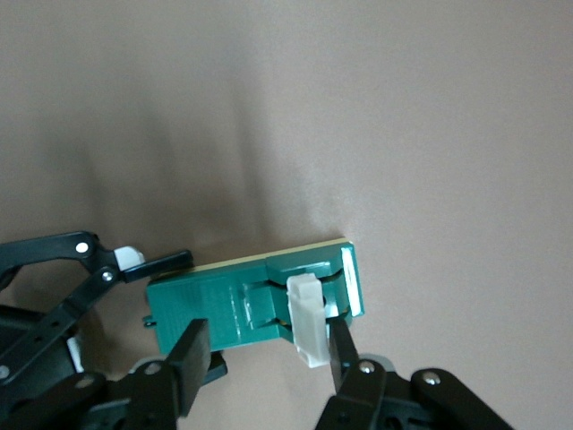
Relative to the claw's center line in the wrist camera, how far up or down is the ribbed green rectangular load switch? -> Moving 1.2 cm up aligns it.
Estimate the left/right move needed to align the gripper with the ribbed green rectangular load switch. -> Best guess: 1.6 cm to the left.
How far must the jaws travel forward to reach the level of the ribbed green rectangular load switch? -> 3.2 cm from the fingertips.
